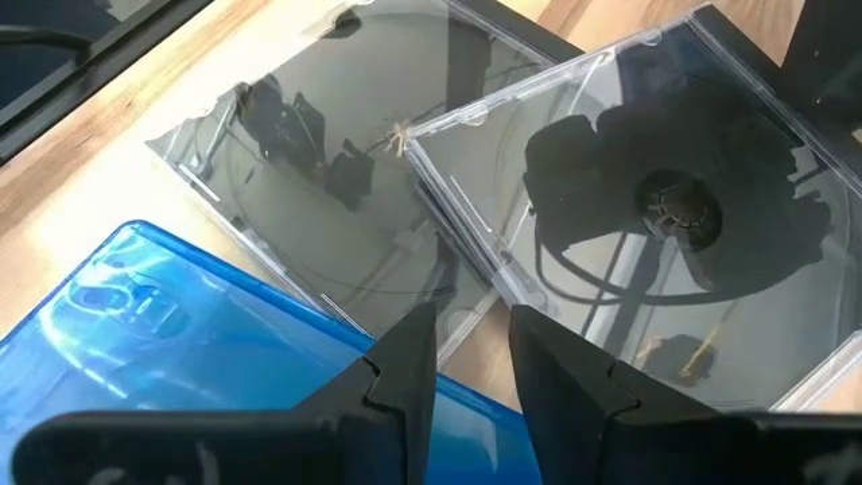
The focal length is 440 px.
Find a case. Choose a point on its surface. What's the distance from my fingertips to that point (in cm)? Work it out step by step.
Where the fingertips would meet: pixel (475, 320), depth ≈ 10.9 cm
Case: pixel (644, 194), depth ≈ 13.8 cm
Ahead = object depth - fingertip depth = 13.8 - 10.9 = 2.9 cm
Right of the fingertips ≈ 5.6 cm
Down from the fingertips ≈ -3.5 cm
Straight-line distance = √(ahead² + right² + down²) = √(2.9² + 5.6² + (-3.5)²) = 7.2 cm
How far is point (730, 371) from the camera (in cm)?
12.0
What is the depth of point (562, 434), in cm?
7.4
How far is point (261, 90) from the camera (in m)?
0.160
